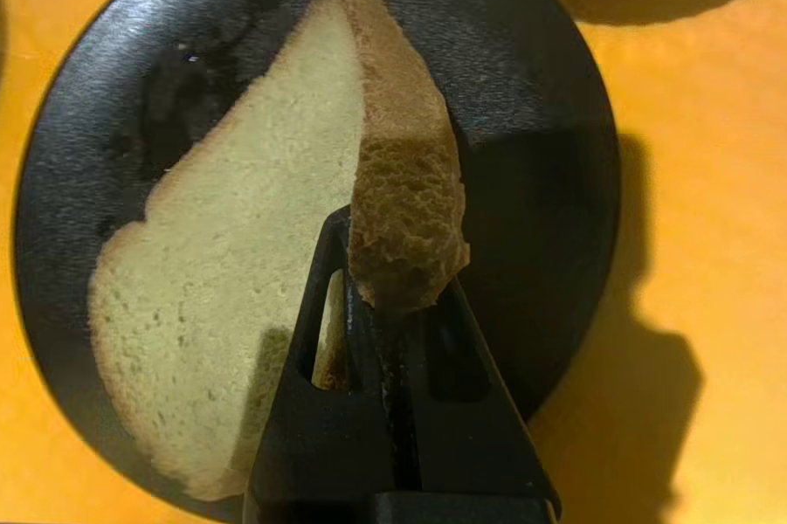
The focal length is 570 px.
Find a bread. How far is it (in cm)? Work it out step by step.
Pixel: (200, 275)
Edges: (135, 437), (379, 0)
Size in the image = sqrt((379 - 135)**2 + (437 - 0)**2) = 501 px
Physical size ~ 13.6 cm
Depth = focal length * physical size / size in the image = 570 * 13.6 / 501 = 15.5 cm
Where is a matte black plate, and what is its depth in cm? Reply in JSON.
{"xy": [173, 50], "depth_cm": 19.7}
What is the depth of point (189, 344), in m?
0.151
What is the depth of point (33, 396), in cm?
20.9
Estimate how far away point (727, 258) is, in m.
0.156
